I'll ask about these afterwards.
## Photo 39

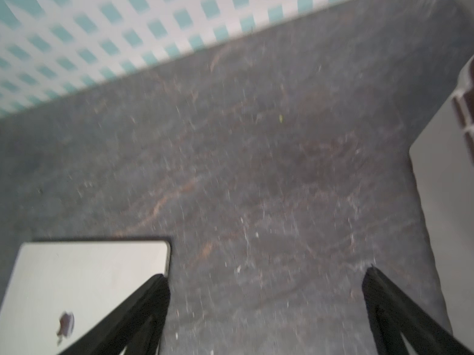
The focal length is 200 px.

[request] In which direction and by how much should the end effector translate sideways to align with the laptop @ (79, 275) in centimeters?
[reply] left by 29.8
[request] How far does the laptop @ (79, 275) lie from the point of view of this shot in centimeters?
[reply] 32.9
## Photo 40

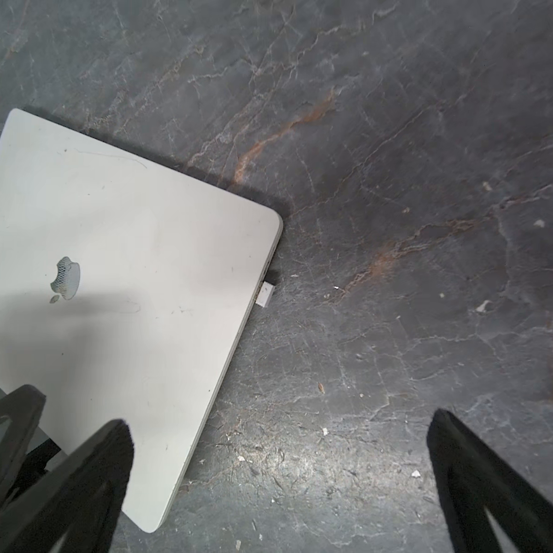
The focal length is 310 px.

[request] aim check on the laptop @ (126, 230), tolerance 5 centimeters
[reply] no
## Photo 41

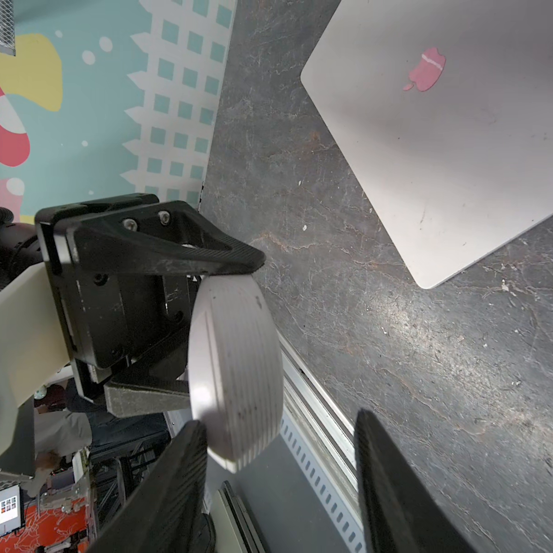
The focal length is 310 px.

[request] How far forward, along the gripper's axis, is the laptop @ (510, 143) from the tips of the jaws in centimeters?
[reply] 18.9
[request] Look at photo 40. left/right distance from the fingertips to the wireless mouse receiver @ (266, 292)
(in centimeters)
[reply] left by 0.7
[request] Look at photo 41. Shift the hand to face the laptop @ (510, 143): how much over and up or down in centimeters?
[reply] right by 17.8 / up by 6.2
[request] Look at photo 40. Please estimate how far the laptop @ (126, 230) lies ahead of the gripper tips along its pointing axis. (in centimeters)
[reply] 17.3
